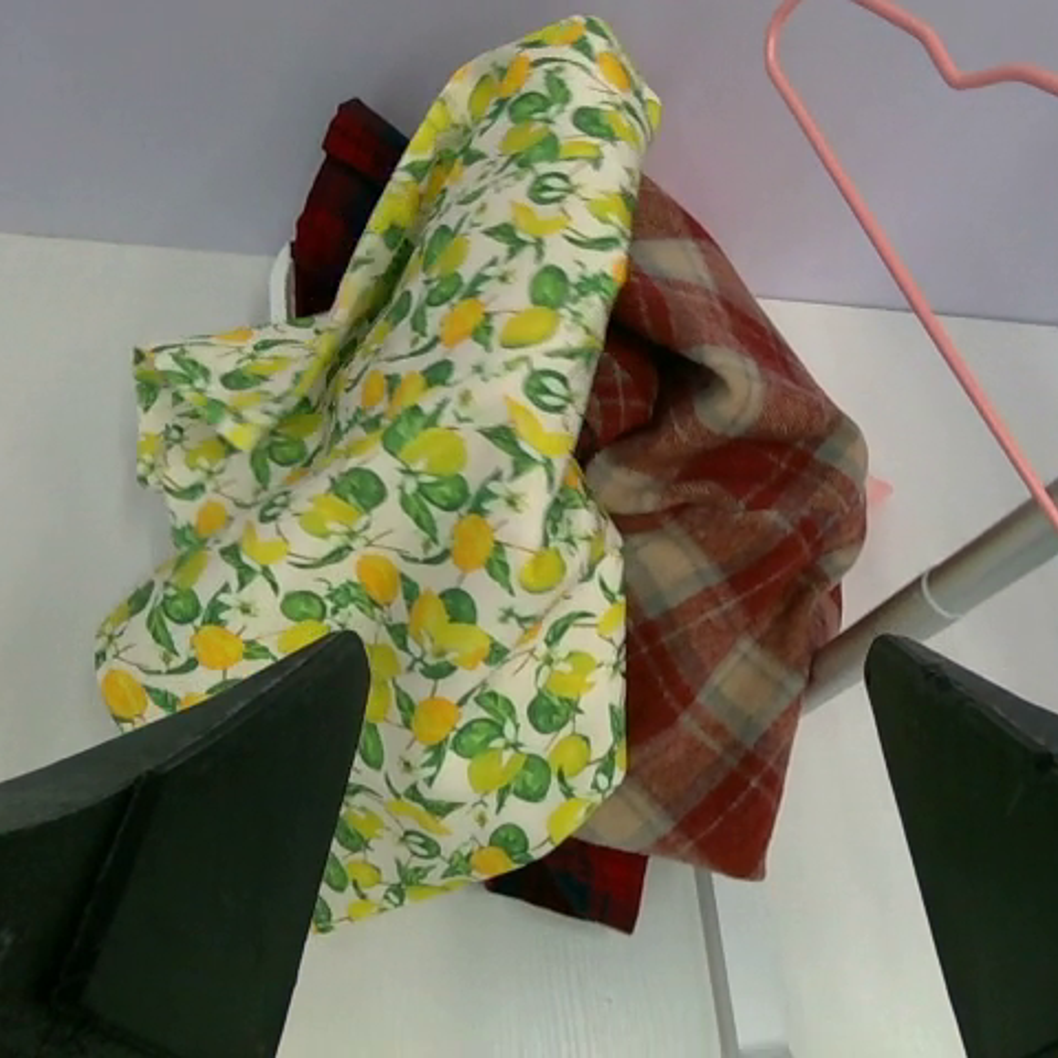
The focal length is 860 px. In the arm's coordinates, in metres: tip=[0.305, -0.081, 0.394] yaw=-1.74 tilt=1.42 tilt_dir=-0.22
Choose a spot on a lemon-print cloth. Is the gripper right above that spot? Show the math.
Lemon-print cloth: at (391, 552)
Where the gripper would land: (442, 922)
Gap right in the image ≈ -0.050 m
Gap up in the image ≈ 0.115 m
Image right, in the arm's axes = (cos(yaw), sin(yaw)) = (cos(-1.74), sin(-1.74)) = (-0.168, -0.986)
Image up, in the arm's axes = (-sin(yaw), cos(yaw)) = (0.986, -0.168)
Move = gap right × image right + gap up × image up = -0.050 × (-0.168, -0.986) + 0.115 × (0.986, -0.168) = (0.122, 0.030) m
New position = tip + move = (0.305, -0.081) + (0.122, 0.030) = (0.427, -0.051) m
Length of the move = √(0.122² + 0.030²) = 0.126 m
Lined up (within 0.02 m)? 0.126 ≥ 0.02, so no
